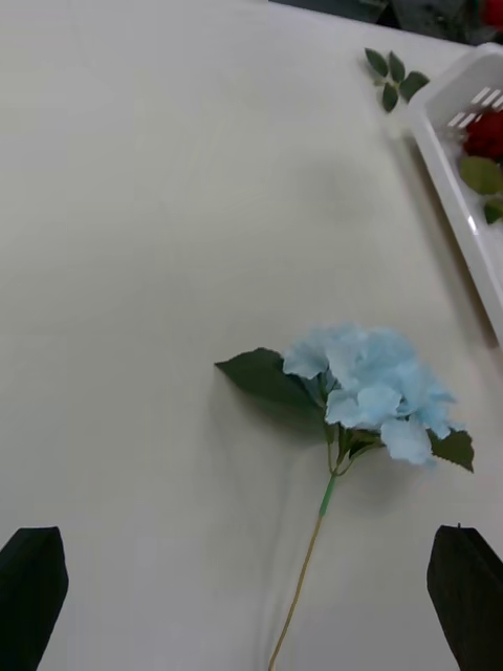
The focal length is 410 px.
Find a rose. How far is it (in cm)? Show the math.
Location: (486, 136)
Edge pixels: (483, 114), (483, 156)
Apparent span = 156 - 114 = 42 px
True span: about 5.7 cm
Distance from the camera = focal length * true span / apparent span = 410 * 5.7 / 42 = 55.6 cm
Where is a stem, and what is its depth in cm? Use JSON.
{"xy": [325, 501], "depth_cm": 33.3}
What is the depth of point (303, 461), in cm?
33.8
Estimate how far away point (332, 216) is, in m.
0.441
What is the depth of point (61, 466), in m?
0.261
